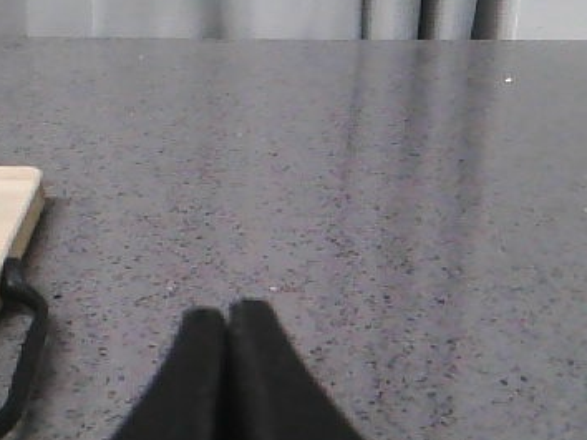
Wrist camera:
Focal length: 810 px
estimated 3D distance, the spot at pixel (279, 158) to the spot at pixel (38, 296):
18.9 cm
depth of the spot at pixel (488, 210):
40.1 cm
the spot at pixel (22, 52) depth value:
61.7 cm
measured depth of the spot at pixel (279, 158):
44.7 cm
